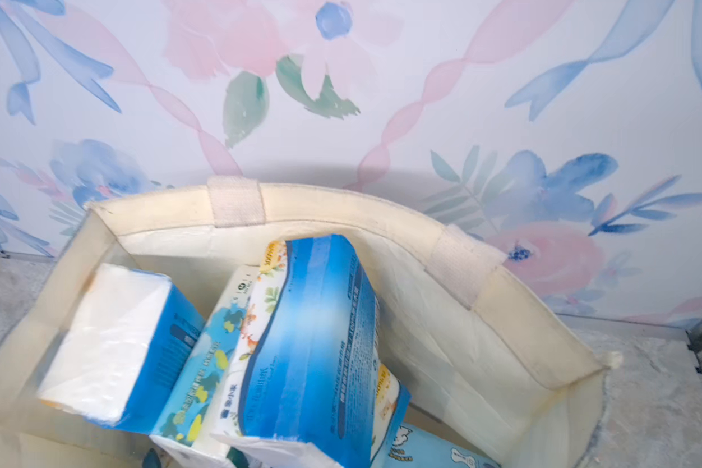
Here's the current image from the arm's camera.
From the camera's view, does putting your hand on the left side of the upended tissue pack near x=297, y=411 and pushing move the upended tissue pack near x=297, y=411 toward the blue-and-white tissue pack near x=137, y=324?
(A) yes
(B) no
(B) no
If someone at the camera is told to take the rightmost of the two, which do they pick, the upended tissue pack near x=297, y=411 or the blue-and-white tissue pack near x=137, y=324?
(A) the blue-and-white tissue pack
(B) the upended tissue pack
(B) the upended tissue pack
